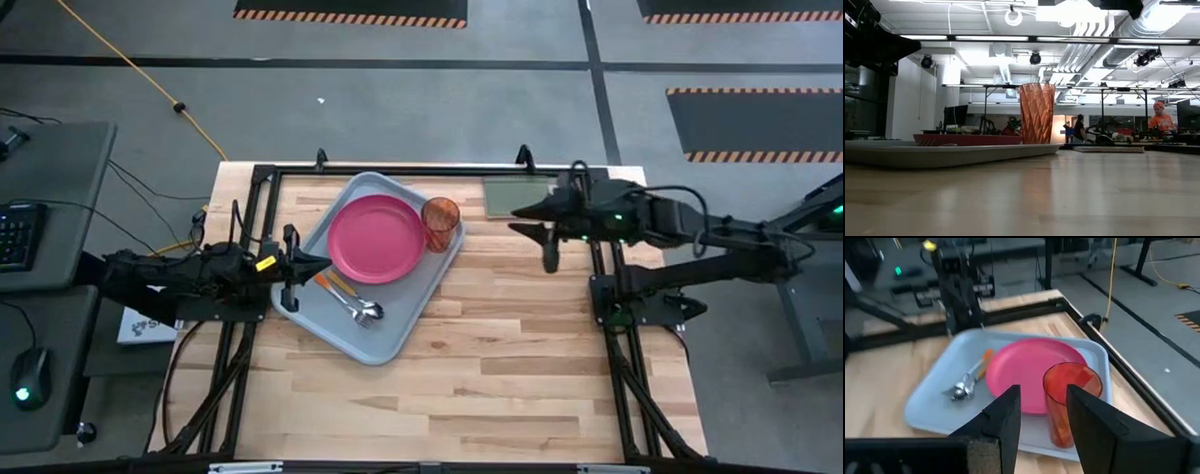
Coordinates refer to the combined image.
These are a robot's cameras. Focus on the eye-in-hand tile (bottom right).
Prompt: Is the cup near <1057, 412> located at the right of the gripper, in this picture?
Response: yes

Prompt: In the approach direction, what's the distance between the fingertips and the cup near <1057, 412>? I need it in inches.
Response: 7in.

